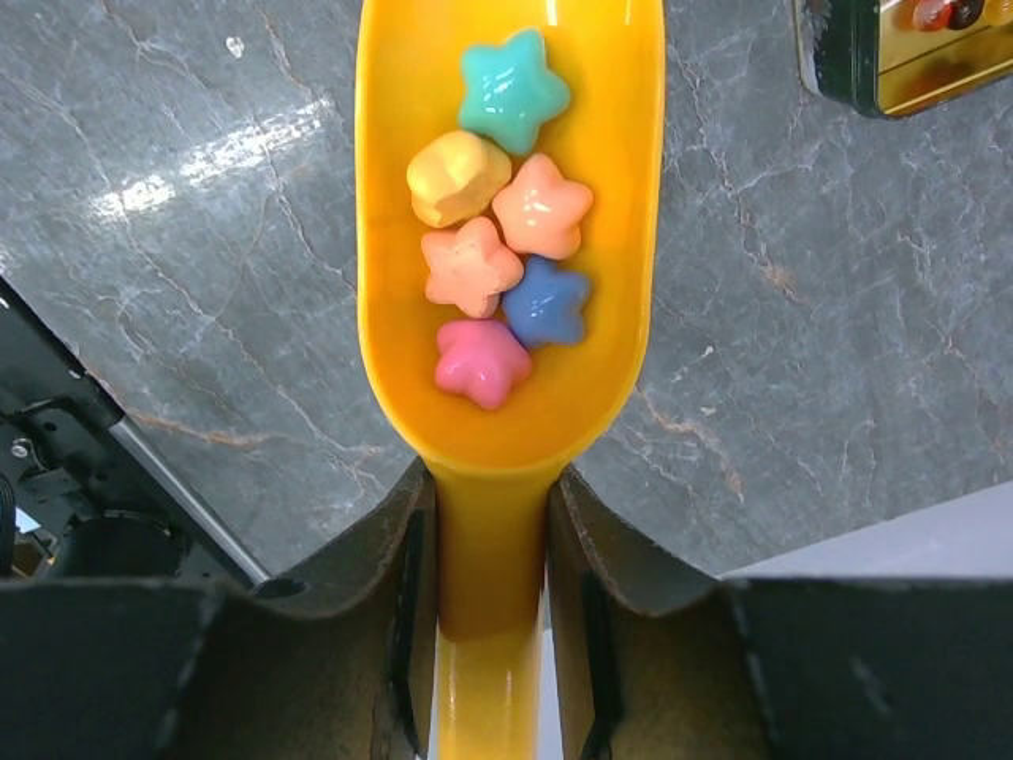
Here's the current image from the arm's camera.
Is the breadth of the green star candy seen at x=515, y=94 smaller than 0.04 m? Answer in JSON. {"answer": true}
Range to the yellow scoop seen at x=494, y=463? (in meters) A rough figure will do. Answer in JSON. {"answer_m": 0.12}
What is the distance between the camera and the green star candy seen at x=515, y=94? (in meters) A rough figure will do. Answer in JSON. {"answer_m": 0.12}
